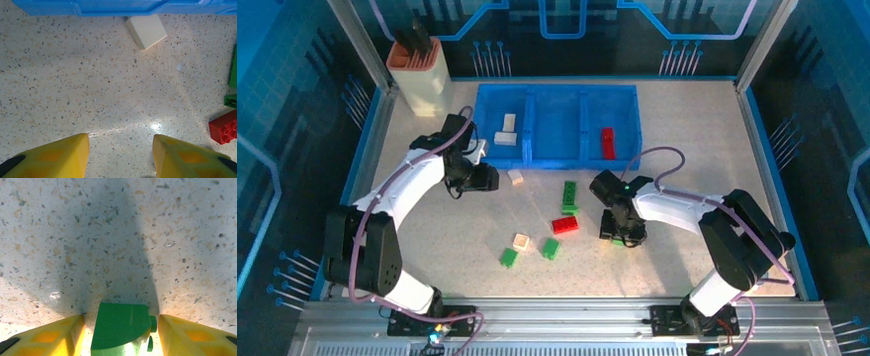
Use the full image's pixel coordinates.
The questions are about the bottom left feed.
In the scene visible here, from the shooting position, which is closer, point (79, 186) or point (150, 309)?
point (79, 186)

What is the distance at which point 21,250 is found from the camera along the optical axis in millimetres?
76

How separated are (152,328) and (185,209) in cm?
6.3

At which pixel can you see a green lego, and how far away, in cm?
[122, 330], 6.9 cm

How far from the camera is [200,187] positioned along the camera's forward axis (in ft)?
0.21

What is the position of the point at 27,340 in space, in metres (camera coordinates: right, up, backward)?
(-0.039, -0.031, -0.062)

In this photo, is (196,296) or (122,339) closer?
(122,339)

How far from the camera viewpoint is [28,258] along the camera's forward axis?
78 mm

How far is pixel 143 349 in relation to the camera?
74 millimetres

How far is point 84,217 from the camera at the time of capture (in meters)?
0.07

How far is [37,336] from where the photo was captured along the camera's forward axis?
0.07m

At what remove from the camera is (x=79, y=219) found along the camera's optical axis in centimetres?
6.9

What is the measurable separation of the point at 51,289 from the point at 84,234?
39 millimetres

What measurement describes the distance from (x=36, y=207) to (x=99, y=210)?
3.0cm

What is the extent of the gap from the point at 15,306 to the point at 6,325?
1.8 centimetres

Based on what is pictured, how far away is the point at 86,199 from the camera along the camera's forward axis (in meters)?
0.07

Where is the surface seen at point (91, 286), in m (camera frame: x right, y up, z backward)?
(-0.016, -0.011, -0.084)
